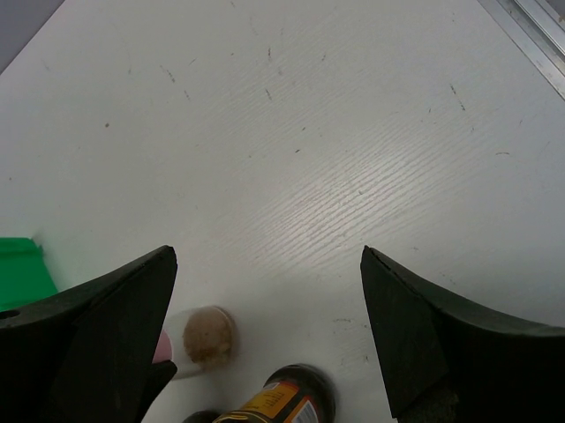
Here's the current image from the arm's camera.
### How much distance separates the camera from the point at [408, 39]?
Its depth is about 29.8 cm.

### Kindly provide the distance between the point at [119, 105] and the point at [433, 276].
Approximately 41.0 cm.

### Given 20 cm, is the point at [195, 340] nearer the camera than that? Answer yes or no.
No.

### Estimate how far from the lens the point at [110, 235] is.
It's roughly 42.4 cm from the lens.

